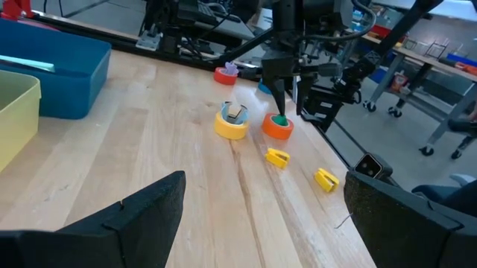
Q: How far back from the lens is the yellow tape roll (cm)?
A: 42 centimetres
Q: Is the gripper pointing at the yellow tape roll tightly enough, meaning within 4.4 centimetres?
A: No
